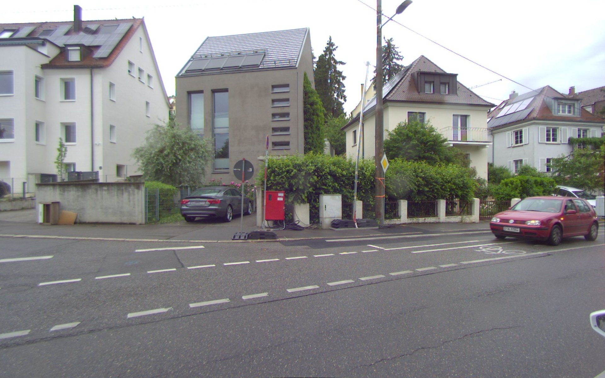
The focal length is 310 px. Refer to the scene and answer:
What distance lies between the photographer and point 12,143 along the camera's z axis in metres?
20.5

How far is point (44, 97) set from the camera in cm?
2197

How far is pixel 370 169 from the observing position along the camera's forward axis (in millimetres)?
12836

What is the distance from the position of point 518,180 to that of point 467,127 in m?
8.05

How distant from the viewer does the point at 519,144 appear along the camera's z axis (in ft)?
106

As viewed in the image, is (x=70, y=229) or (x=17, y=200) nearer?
(x=70, y=229)

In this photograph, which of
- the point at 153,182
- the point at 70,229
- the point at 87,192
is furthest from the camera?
the point at 153,182

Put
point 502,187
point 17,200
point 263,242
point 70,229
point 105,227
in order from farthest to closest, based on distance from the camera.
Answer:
point 502,187
point 17,200
point 105,227
point 70,229
point 263,242

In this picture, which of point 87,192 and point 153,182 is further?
point 153,182

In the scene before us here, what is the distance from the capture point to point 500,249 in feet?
26.6

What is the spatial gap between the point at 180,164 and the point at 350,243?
32.7ft

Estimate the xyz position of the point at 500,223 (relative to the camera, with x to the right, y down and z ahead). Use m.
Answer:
(6.48, 1.04, 10.28)

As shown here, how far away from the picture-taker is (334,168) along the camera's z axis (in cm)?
1173

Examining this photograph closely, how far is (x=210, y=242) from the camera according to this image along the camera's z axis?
8.09 meters

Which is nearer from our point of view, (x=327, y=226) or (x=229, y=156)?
(x=327, y=226)

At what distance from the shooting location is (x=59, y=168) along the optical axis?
19.7 m

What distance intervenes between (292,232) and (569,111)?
121 feet

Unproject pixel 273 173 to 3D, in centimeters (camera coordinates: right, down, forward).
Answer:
(-117, -63, 1150)

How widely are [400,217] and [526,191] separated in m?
10.3

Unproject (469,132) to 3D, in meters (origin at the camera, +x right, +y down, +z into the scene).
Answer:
(13.28, -4.56, 25.06)

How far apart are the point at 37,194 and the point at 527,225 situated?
17209mm

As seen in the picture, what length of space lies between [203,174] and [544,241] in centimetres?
1513

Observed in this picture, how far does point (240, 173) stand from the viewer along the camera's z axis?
8917 mm
